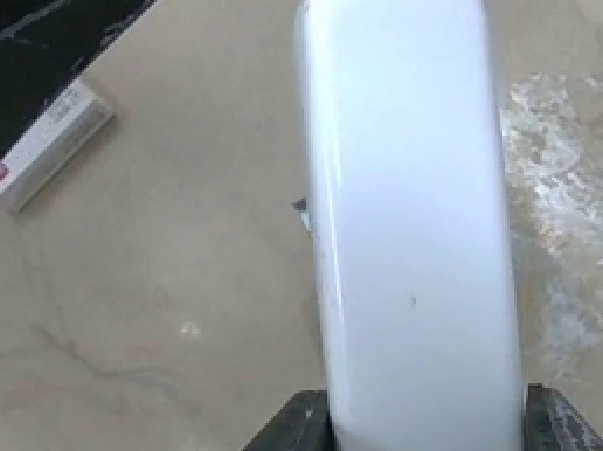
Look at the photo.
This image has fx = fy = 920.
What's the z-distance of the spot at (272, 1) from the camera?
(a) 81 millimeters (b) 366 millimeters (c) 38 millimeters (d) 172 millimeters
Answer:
b
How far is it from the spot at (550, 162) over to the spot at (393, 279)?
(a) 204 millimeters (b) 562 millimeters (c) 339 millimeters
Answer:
a
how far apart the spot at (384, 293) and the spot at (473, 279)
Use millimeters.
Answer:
12 millimeters
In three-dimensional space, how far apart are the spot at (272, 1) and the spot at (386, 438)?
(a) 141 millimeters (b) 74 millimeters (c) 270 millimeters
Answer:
c
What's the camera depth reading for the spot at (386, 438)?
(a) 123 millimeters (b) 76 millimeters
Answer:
a
